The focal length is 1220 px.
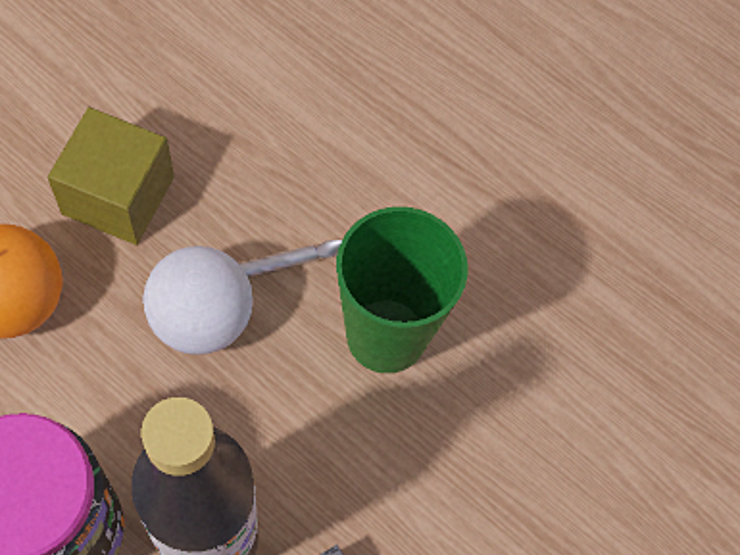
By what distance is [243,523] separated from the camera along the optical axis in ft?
1.994

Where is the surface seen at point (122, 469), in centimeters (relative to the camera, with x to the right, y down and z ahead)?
(-15.1, 11.7, 73.7)

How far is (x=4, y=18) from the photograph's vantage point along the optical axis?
857 millimetres

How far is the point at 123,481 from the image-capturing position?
734 mm

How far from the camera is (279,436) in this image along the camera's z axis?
0.752 metres

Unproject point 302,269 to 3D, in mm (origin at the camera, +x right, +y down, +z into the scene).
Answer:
(-44, -5, 797)

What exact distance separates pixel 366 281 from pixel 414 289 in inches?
1.25

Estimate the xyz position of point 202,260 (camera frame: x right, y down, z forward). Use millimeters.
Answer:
(-100, -10, 726)

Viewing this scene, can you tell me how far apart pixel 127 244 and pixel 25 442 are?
20.5cm

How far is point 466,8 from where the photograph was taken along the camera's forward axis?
885 mm

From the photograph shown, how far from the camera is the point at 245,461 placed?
23.49 inches

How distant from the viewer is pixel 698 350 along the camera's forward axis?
31.20 inches

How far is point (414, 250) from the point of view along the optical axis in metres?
0.727

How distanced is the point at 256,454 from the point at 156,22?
1.059 feet

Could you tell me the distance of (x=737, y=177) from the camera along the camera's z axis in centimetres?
84.4
